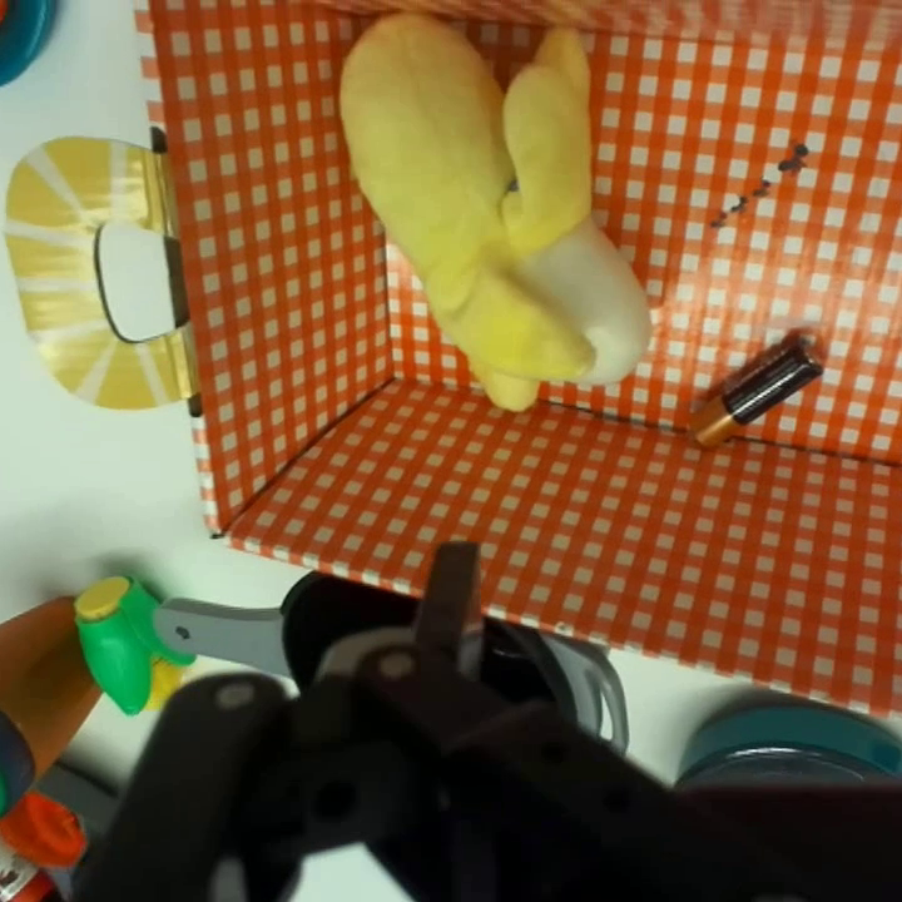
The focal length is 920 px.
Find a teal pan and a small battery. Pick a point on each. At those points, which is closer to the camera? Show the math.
Teal pan: pixel (798, 742), depth ≈ 37.4 cm
Small battery: pixel (762, 391), depth ≈ 31.0 cm
Depths: 31.0 < 37.4
Answer: small battery
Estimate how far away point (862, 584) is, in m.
0.28
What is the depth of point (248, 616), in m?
0.36
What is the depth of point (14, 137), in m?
0.37
